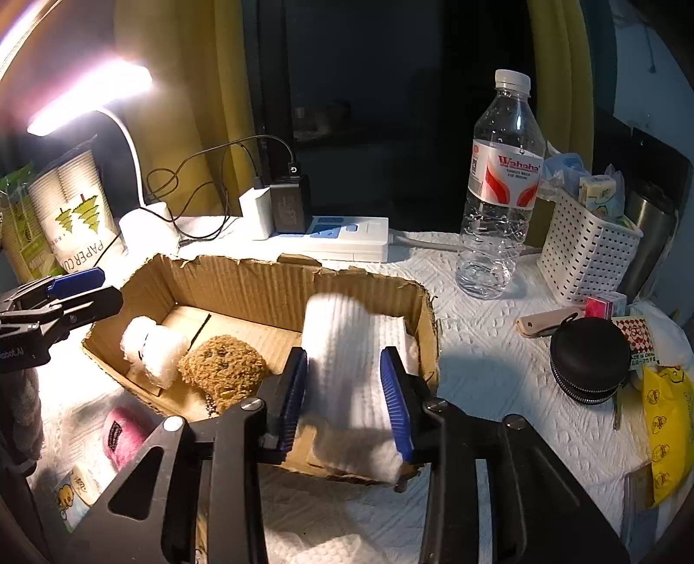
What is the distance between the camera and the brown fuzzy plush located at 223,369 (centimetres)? The depth is 16.6 cm.
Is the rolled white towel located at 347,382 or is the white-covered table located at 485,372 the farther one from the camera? I'd go with the white-covered table.
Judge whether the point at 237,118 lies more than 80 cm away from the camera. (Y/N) N
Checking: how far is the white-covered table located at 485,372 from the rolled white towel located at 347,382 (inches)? I get 5.3 in.
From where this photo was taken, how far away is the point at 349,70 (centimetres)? Approximately 51.5 cm.
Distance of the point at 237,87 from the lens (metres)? 0.372 m from the camera.
